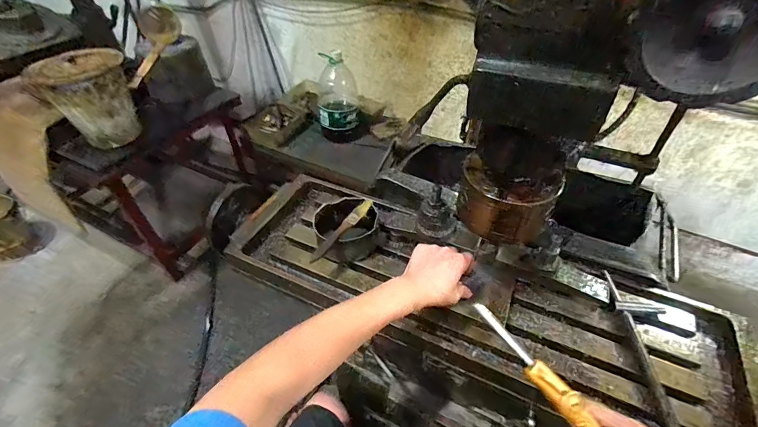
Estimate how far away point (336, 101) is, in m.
1.435
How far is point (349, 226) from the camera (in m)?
0.585
